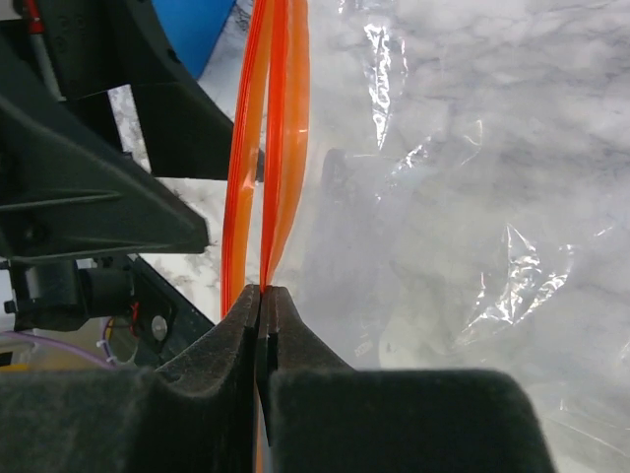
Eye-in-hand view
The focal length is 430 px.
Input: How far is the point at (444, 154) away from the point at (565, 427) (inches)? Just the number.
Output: 7.3
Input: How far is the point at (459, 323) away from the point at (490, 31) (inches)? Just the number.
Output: 7.8
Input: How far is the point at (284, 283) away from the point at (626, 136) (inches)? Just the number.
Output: 10.5
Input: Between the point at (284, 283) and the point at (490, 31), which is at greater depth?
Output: point at (284, 283)
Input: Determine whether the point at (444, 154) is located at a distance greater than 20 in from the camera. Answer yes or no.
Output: No.
